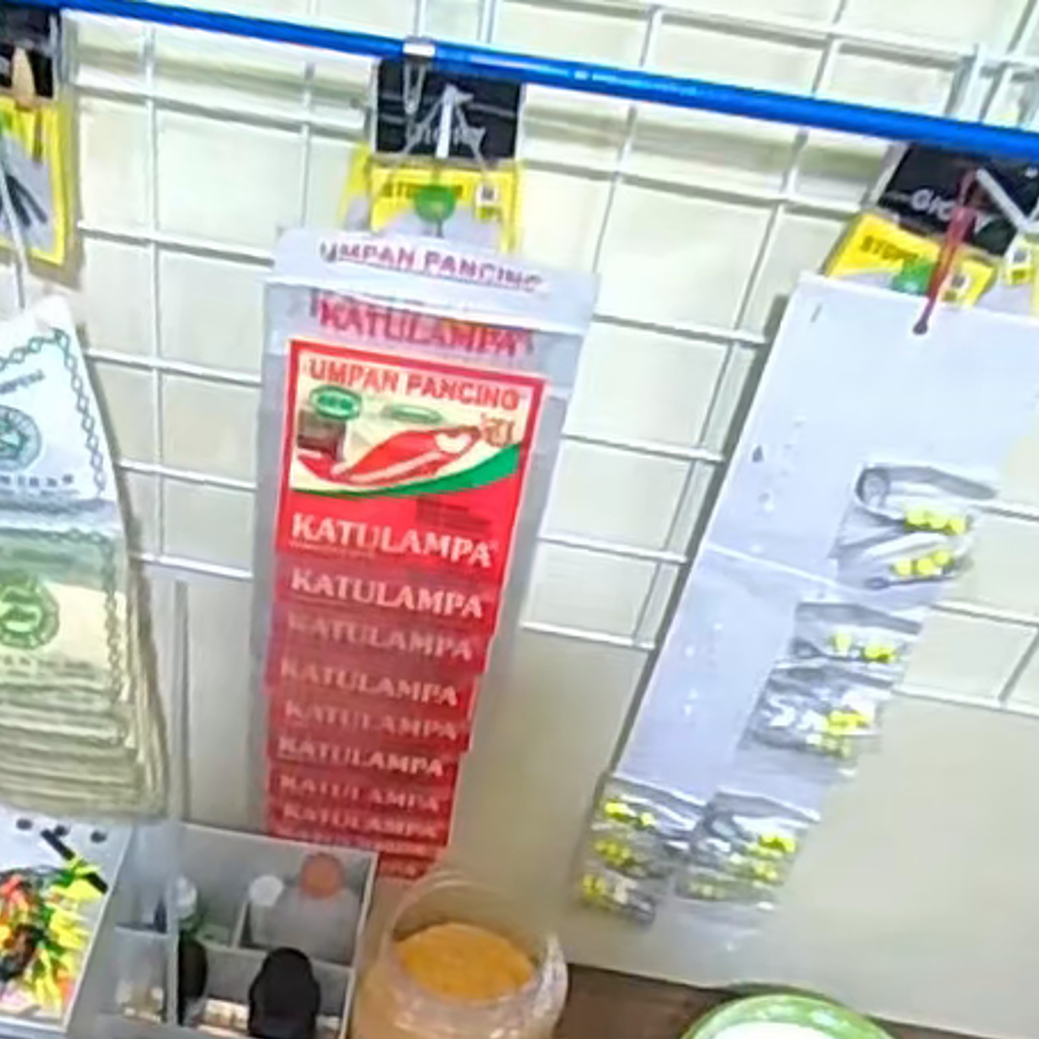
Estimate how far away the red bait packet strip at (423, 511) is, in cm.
64.5
